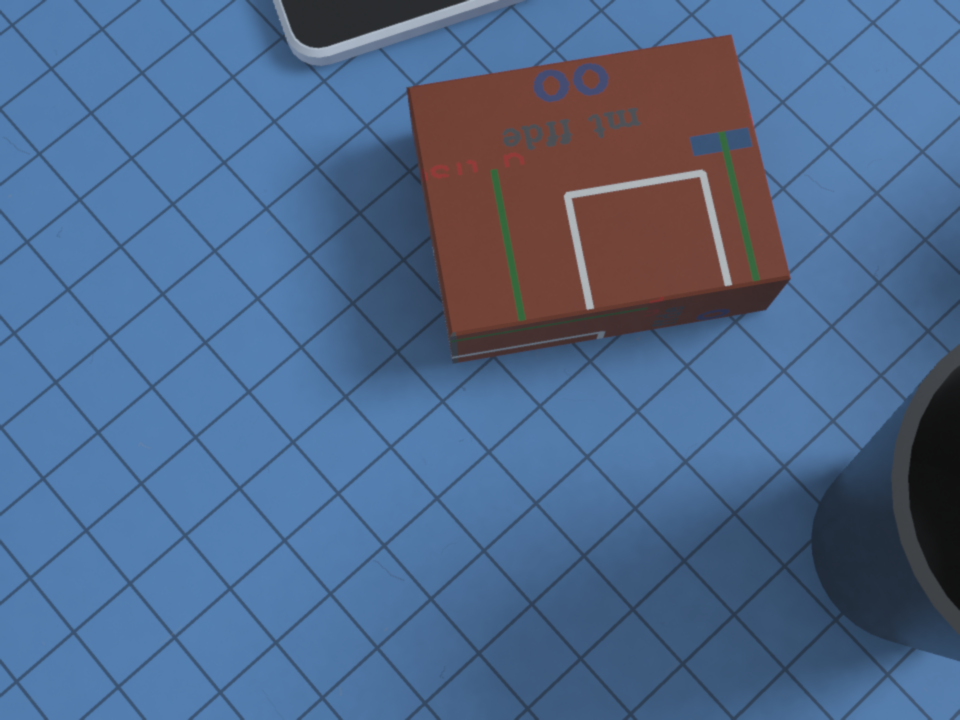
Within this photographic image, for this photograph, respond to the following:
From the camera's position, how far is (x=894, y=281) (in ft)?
1.139

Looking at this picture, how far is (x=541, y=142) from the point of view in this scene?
0.324 meters

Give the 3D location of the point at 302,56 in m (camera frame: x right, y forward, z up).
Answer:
(-0.050, 0.358, 0.085)

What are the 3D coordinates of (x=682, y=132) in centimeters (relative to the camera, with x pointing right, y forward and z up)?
(5.1, 32.5, 5.8)

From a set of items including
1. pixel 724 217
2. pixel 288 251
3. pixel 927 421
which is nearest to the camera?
pixel 927 421

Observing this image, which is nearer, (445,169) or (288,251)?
(445,169)

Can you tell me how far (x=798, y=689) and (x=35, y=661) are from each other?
19.3 centimetres

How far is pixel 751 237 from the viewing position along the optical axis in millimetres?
318

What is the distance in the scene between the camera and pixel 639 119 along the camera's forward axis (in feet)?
1.069

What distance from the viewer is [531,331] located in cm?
32.2

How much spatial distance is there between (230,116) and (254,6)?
0.034 m

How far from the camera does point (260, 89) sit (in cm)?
36.1

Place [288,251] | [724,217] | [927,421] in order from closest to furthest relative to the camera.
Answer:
[927,421] → [724,217] → [288,251]

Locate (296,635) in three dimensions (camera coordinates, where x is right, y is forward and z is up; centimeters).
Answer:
(-4.7, 32.6, -7.0)

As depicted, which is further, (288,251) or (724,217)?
(288,251)

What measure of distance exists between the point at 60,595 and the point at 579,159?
0.173 metres

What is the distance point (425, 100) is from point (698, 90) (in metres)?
0.070

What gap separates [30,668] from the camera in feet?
1.063

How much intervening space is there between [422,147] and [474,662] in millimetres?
131

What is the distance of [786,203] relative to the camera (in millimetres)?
352

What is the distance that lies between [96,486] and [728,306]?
17.2cm

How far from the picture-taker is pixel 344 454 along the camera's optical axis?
1.104ft
